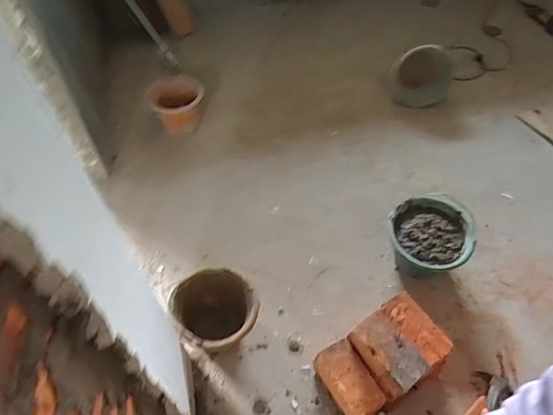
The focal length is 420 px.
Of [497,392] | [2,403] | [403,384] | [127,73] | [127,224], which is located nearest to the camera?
[2,403]

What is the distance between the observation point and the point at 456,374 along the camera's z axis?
1226 millimetres

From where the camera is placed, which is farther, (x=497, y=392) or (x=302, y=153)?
(x=302, y=153)

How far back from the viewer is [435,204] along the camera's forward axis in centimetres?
138.1

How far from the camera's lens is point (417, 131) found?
179.7cm

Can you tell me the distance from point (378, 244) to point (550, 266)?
23.99 inches

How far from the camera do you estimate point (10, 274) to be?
0.416 meters

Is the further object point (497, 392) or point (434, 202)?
point (434, 202)

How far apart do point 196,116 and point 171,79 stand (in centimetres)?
22.4

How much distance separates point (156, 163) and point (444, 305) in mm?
1118

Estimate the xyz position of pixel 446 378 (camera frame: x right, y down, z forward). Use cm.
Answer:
(48.4, 48.4, 120.7)

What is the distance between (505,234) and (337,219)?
1.996 feet

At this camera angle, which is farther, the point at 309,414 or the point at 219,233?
the point at 219,233

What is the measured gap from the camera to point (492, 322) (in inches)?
53.23

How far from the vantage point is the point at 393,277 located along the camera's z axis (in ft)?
4.672

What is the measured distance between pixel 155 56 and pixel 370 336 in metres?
1.476

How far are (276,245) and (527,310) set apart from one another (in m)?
0.860

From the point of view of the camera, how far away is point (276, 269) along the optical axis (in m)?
1.576

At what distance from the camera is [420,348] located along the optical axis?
3.588ft

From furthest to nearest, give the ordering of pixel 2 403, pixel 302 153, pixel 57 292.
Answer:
pixel 302 153, pixel 57 292, pixel 2 403

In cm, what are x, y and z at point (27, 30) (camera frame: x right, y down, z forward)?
(-67.2, -47.7, 114.5)

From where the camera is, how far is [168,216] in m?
1.589

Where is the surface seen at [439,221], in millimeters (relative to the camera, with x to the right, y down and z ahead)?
(531, 45, 1384)
